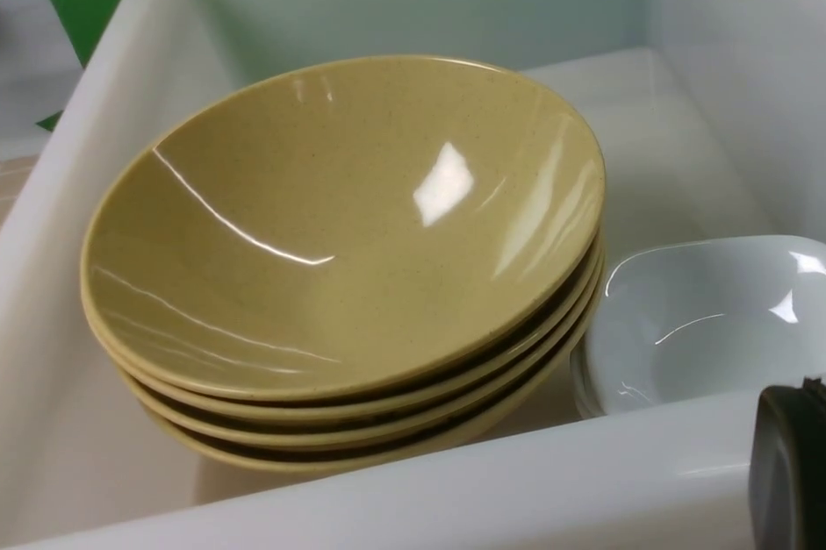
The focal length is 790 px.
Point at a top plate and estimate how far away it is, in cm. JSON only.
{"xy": [348, 224], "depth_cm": 42.9}
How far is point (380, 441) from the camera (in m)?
0.29
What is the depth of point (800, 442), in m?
0.10
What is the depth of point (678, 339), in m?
0.35
